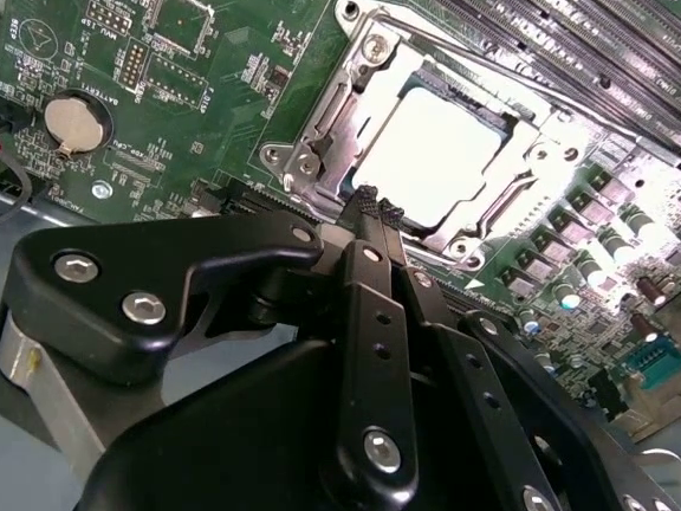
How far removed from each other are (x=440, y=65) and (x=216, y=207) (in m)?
0.089

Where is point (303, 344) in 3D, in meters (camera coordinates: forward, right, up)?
(0.087, -0.007, -0.017)

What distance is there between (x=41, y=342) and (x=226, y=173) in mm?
117

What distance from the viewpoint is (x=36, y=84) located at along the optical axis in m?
0.159

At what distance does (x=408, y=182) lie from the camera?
17.0 centimetres

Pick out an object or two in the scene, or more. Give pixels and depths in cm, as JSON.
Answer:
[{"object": "coin battery", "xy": [77, 121], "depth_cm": 16.0}, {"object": "cpu", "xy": [434, 150], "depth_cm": 16.3}]

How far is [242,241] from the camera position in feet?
0.324

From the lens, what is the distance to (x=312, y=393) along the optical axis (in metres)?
0.076

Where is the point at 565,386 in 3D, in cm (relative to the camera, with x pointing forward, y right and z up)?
(24.4, 11.7, -6.8)

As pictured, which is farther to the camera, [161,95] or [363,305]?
[161,95]

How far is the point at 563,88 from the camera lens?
157 mm

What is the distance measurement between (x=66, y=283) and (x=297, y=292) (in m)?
0.051

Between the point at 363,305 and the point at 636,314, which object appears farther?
the point at 636,314

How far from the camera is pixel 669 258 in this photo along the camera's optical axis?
0.649 feet

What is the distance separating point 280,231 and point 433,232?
0.298 ft

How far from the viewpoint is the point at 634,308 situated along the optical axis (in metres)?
0.214

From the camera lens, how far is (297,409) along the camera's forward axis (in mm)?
72

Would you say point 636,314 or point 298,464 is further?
point 636,314
